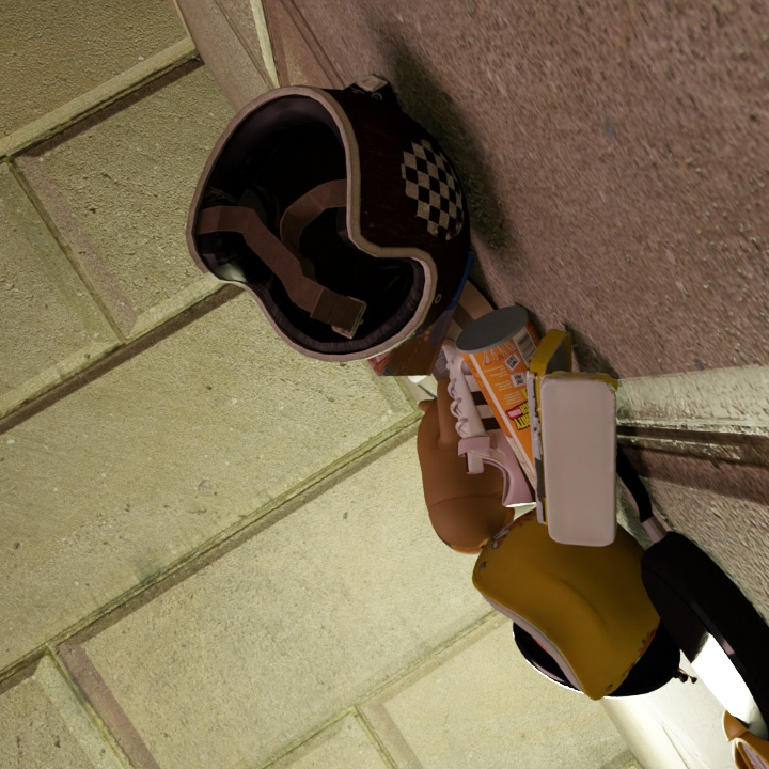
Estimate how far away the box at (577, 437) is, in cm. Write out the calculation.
Edge pixels: (568, 333), (568, 545)
Physical span ~ 18.6 cm
Apparent span = 545 - 333 = 212 px
Focal length ~ 980 px
Distance = focal length * physical span / apparent span = 980 * 18.6 / 212 = 86.0 cm
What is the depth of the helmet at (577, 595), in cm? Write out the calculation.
Edge pixels: (513, 521), (644, 654)
Physical span ~ 20.2 cm
Apparent span = sqrt((644 - 513)**2 + (654 - 521)**2) = 187 px
Distance = focal length * physical span / apparent span = 980 * 20.2 / 187 = 105.9 cm
